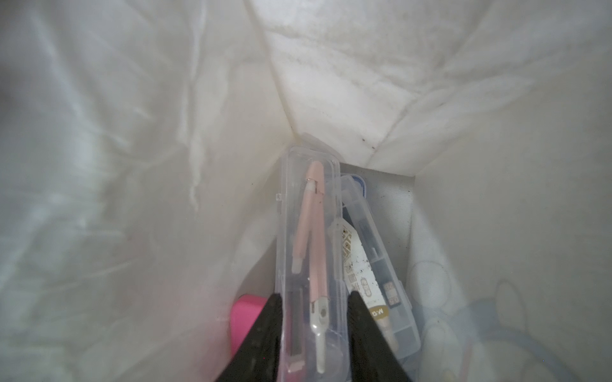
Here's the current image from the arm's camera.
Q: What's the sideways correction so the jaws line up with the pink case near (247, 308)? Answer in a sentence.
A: Compared with the fingertips, the pink case near (247, 308) sits off to the side by 0.042 metres to the left.
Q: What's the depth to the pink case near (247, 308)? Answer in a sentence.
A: Looking through the camera, the pink case near (247, 308) is about 0.142 metres away.
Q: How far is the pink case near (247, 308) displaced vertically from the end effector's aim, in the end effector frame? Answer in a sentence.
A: Relative to where the jaws point in the wrist view, the pink case near (247, 308) is 0.043 metres down.
